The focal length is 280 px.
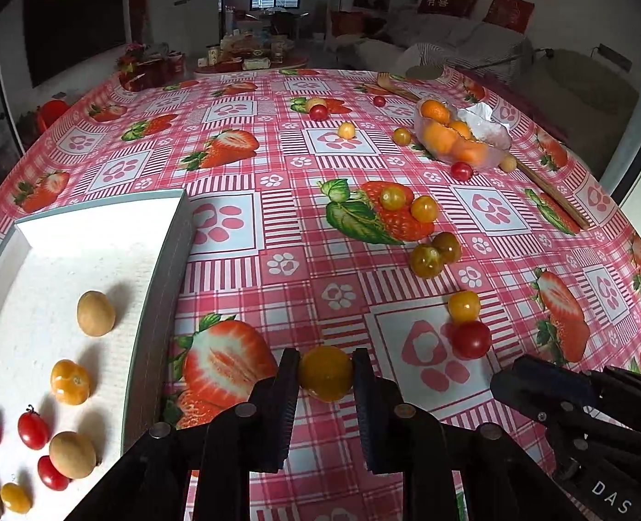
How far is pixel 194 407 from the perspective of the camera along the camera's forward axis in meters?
0.115

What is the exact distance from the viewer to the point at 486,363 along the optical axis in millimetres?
139

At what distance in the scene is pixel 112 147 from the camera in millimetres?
291

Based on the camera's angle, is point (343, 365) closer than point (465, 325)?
Yes

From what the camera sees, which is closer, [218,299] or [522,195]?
[218,299]

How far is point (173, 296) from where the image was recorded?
14.2 cm

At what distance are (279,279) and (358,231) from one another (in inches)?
2.70

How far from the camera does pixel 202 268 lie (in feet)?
0.556

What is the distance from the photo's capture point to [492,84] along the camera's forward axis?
2.822 feet

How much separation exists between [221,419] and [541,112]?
128.9cm

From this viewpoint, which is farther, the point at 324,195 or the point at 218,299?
the point at 324,195

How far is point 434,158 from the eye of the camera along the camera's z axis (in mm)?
290

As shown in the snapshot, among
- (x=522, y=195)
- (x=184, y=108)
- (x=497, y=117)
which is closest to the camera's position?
(x=522, y=195)

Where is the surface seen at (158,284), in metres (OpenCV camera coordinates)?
(-0.080, 0.010, 0.124)

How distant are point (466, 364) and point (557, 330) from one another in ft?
0.321

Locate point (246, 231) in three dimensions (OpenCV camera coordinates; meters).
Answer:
(-0.051, -0.021, 0.194)

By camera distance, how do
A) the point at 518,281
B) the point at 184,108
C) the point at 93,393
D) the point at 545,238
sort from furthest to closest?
the point at 184,108, the point at 545,238, the point at 518,281, the point at 93,393

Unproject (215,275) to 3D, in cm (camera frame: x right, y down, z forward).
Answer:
(-6.5, 0.9, 16.7)

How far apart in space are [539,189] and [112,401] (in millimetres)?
479

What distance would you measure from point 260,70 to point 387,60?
856mm

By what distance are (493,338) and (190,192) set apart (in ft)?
0.833

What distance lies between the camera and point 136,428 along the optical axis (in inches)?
3.20

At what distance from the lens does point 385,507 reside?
9.0 centimetres
